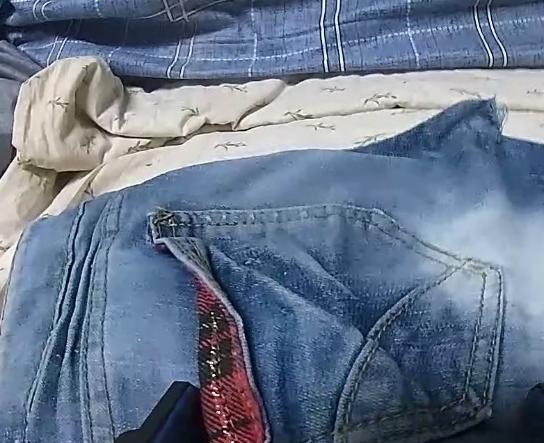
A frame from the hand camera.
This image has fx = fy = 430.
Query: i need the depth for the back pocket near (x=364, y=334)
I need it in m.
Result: 0.123 m.
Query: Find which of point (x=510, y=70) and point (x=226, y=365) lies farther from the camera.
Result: Point (x=510, y=70).
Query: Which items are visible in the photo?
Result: A blue denim garment, a cream fabric with a small sprig pattern, a blue fabric with pale lines, and dark gripper tips are visible.
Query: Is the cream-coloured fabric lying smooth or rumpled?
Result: The cream-coloured fabric is rumpled.
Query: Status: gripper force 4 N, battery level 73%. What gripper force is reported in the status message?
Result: 4 N.
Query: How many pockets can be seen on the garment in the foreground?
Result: One pocket.
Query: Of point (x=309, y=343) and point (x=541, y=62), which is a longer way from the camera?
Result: Point (x=541, y=62).
